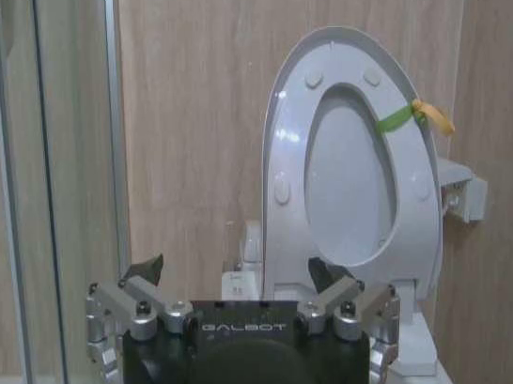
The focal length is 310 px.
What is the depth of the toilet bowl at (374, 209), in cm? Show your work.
True size ≈ 37.9 cm
Endpoints: (262, 217), (440, 205)
Apparent size = √((440 - 262)² + (217 - 205)²) = 178 px
Depth = focal length × true size / apparent size = 310 × 37.9 / 178 = 66.0 cm
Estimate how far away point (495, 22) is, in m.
0.84
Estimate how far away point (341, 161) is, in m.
0.72
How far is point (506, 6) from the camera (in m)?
0.81
